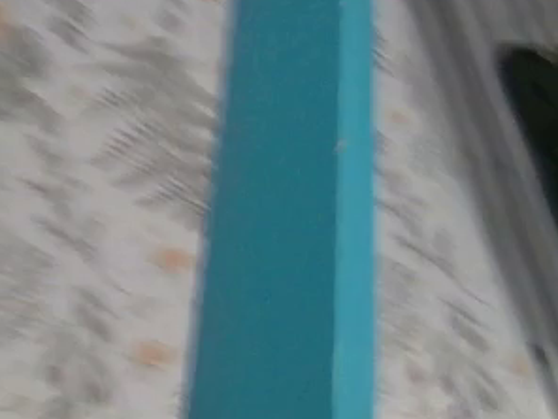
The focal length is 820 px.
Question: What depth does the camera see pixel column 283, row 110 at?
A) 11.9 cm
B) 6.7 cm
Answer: A

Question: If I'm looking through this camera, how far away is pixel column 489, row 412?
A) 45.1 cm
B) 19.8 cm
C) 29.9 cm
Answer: A

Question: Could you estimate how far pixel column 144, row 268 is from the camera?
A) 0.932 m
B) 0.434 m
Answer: B

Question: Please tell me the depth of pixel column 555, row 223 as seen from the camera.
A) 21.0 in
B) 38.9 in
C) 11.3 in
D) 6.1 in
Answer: A

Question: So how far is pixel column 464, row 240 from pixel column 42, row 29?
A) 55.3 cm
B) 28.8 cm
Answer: B

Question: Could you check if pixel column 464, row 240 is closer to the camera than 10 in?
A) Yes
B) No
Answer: B

